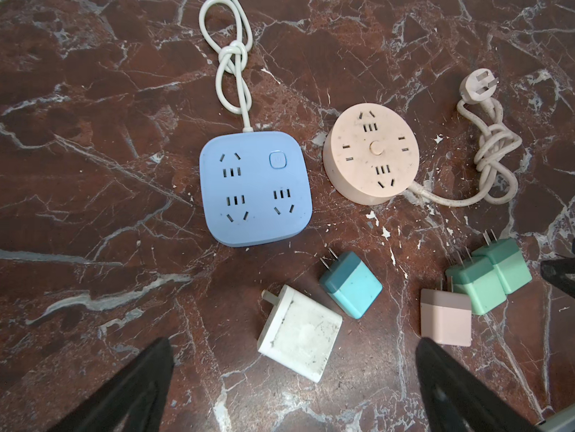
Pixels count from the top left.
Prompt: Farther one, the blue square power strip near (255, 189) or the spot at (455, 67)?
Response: the spot at (455, 67)

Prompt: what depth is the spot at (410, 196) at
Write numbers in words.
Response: twenty-eight centimetres

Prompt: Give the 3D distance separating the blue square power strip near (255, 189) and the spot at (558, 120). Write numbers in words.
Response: forty-six centimetres

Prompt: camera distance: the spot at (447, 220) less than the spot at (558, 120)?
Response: yes

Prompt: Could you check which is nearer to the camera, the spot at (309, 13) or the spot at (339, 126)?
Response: the spot at (339, 126)

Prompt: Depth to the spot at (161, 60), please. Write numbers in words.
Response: twenty-seven centimetres

